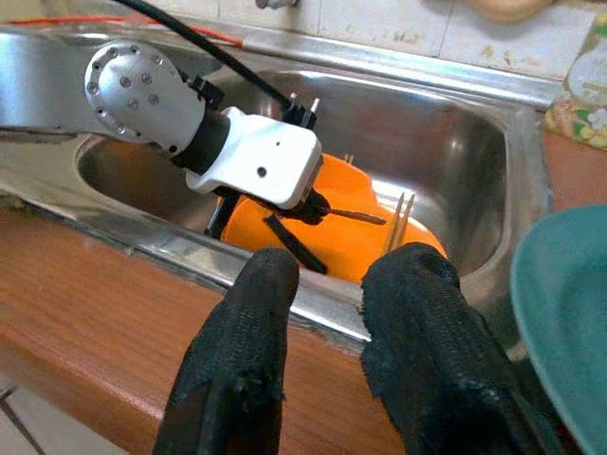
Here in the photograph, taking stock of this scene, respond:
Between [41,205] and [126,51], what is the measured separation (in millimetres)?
106

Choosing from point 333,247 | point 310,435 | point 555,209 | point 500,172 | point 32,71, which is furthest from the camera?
point 333,247

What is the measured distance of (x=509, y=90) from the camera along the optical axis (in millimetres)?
489

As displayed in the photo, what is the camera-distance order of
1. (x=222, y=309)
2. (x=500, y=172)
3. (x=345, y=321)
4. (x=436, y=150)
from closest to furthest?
1. (x=222, y=309)
2. (x=345, y=321)
3. (x=500, y=172)
4. (x=436, y=150)

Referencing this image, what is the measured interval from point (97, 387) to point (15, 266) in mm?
91

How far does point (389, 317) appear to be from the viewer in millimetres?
87

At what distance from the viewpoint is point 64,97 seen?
21.5 centimetres

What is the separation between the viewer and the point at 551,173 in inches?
13.43

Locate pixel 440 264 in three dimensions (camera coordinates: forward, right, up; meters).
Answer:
(0.095, 0.035, -0.010)

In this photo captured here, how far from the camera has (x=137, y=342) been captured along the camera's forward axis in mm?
164

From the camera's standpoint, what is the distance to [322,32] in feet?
1.969

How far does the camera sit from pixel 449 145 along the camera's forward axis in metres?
0.474

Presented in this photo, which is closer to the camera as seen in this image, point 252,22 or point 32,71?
point 32,71

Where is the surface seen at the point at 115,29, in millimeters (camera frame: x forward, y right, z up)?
(646, -320, 330)

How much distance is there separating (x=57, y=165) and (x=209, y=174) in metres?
0.114

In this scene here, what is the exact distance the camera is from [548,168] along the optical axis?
0.349 m

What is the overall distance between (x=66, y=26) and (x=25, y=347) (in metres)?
0.706

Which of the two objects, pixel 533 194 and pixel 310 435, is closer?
pixel 310 435

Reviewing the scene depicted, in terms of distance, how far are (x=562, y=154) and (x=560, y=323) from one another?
27.5cm

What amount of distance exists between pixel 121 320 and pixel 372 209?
33.2 centimetres

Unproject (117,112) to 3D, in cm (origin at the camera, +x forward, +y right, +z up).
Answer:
(22.2, -10.9, 6.5)

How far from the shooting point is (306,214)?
0.291 meters

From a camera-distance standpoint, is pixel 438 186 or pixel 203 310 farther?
pixel 438 186
